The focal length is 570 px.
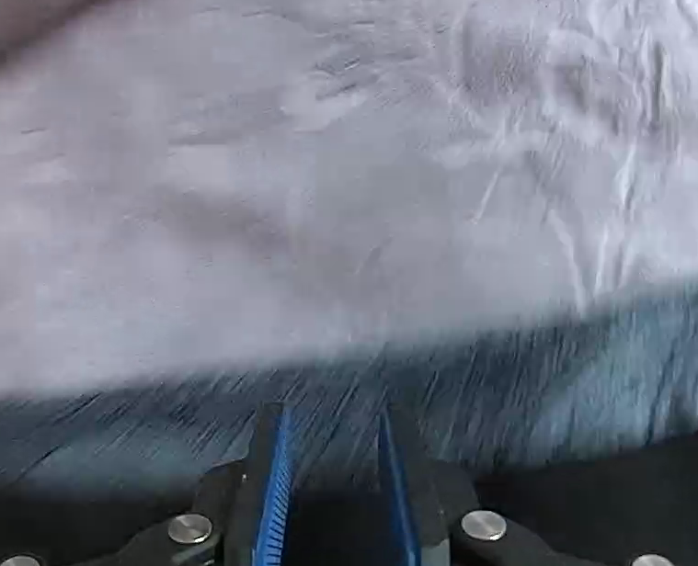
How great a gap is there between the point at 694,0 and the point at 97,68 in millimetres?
256

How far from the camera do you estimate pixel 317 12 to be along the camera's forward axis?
7.92 inches

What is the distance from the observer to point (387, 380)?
0.512 ft

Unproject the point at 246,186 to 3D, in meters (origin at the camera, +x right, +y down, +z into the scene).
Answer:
(-0.035, -0.033, 0.191)

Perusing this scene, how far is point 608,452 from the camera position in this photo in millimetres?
133

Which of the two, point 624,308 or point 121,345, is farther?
point 121,345

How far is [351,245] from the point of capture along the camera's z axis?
0.562 feet

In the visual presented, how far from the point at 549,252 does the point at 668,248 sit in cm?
3.4

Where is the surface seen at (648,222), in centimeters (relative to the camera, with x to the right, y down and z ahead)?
(8.4, -1.7, 14.2)

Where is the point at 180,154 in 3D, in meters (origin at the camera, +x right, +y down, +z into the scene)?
(-0.064, -0.049, 0.206)

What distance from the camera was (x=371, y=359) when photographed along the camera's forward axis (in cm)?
16.0

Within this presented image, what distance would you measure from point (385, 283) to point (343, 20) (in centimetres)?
10.3

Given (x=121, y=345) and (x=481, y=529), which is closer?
(x=481, y=529)

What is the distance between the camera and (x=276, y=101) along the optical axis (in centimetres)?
19.5

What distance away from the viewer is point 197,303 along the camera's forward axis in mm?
186

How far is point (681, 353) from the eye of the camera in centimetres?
13.2

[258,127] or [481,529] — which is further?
[258,127]

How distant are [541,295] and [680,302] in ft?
0.131

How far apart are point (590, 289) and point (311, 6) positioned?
0.487 feet

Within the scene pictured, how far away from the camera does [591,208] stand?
0.148 m

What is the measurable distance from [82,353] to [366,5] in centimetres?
17.1

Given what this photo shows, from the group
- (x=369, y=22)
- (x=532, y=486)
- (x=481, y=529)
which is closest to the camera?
(x=481, y=529)

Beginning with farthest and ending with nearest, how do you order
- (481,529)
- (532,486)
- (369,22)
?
(369,22), (532,486), (481,529)
